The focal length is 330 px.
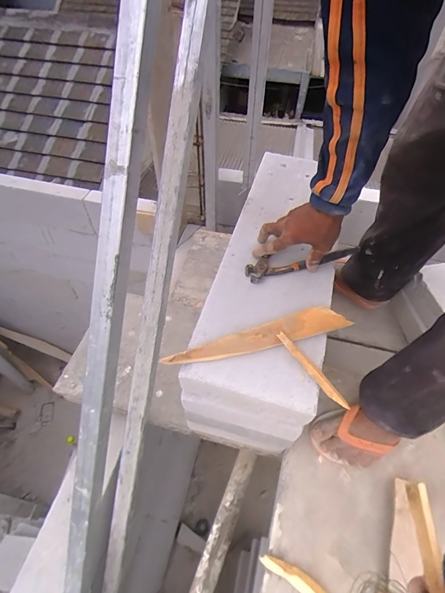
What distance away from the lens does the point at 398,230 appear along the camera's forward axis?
66.9cm

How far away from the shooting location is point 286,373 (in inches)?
18.53

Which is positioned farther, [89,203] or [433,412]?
[89,203]

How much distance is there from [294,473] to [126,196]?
561mm

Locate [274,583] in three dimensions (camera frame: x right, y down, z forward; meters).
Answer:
(0.082, 0.451, 0.527)

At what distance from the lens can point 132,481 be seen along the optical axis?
686 millimetres

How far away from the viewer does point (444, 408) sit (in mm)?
496

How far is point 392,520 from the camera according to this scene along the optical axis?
576mm

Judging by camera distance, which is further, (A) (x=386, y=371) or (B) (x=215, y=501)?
(B) (x=215, y=501)

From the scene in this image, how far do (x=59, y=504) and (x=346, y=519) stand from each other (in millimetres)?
599

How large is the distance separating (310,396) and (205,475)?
2.507m

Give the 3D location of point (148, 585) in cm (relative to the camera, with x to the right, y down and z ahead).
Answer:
(-38.6, 151.2, 174.9)

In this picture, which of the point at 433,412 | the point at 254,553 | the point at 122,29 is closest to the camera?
the point at 122,29

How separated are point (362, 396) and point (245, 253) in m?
0.345

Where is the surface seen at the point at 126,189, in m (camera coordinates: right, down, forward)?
(-0.123, -0.137, 0.413)

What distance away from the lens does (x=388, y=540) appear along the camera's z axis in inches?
21.89

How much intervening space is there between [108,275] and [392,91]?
415 millimetres

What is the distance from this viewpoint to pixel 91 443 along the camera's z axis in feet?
1.703

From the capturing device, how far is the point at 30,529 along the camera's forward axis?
6.209 ft

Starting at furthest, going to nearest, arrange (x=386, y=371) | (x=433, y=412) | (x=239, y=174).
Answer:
1. (x=239, y=174)
2. (x=386, y=371)
3. (x=433, y=412)

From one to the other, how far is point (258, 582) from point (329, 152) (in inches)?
80.86

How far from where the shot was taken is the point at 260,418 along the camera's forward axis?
0.516 metres

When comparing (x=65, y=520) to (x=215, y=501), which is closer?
(x=65, y=520)
